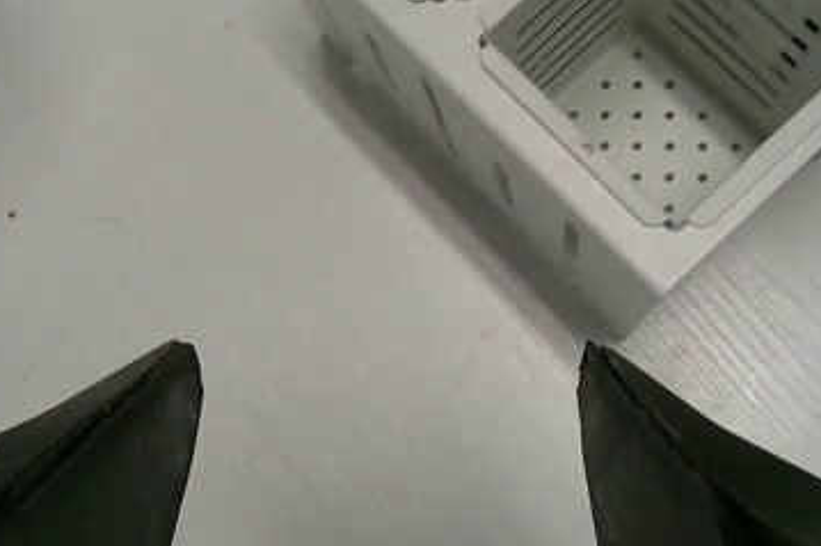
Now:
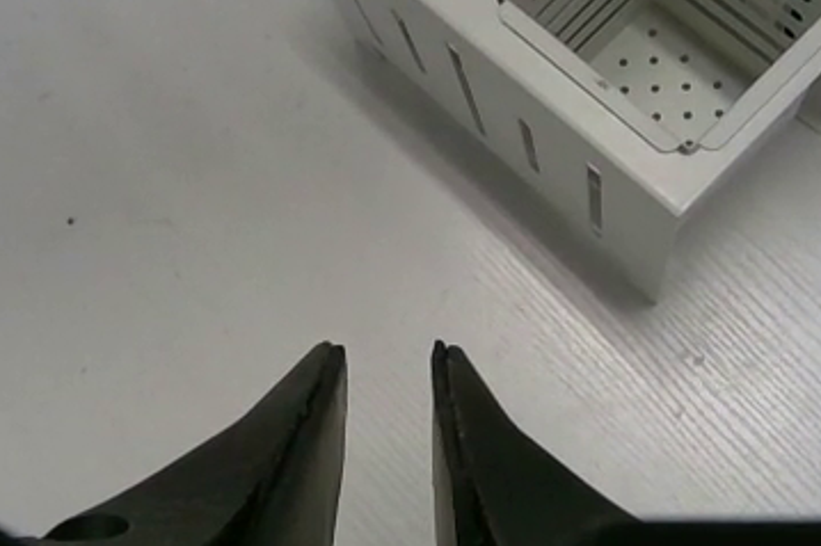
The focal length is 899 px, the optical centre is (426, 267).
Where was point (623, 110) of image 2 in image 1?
[607, 176]
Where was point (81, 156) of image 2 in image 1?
[24, 144]
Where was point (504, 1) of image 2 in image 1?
[486, 44]
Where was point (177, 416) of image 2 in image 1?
hidden
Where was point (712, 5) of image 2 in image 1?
[703, 36]
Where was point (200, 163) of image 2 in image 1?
[152, 159]
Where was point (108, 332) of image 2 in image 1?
[51, 336]
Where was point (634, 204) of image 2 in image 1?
[614, 269]
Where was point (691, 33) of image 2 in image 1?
[679, 58]
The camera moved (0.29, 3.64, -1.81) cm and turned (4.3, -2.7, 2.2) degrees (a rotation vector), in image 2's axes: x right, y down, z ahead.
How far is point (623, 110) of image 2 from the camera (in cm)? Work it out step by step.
Match in image 1: (607, 176)
Lens distortion: small
Without the rotation = (607, 176) rotated by (-4.3, 2.7, -2.2) degrees = (648, 235)
Parallax in y = 235 - 110 = 125 px
Pixels from centre = 235 - 267 = -32 px
Depth = (focal length * move down - pixels from centre * move ahead) / parallax = (899 * 3.64 - (-32) * (-1.81)) / 125 = (3272.36 - 57.92) / 125 = 3214.44 / 125 = 25.7 cm
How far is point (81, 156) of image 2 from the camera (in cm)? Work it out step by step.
Match in image 1: (24, 144)
Lens distortion: small
Without the rotation = (24, 144) rotated by (-4.3, 2.7, -2.2) degrees = (73, 228)
Parallax in y = 228 - 156 = 72 px
Pixels from centre = 228 - 267 = -39 px
Depth = (focal length * move down - pixels from centre * move ahead) / parallax = (899 * 3.64 - (-39) * (-1.81)) / 72 = (3272.36 - 70.59) / 72 = 3201.77 / 72 = 44.5 cm
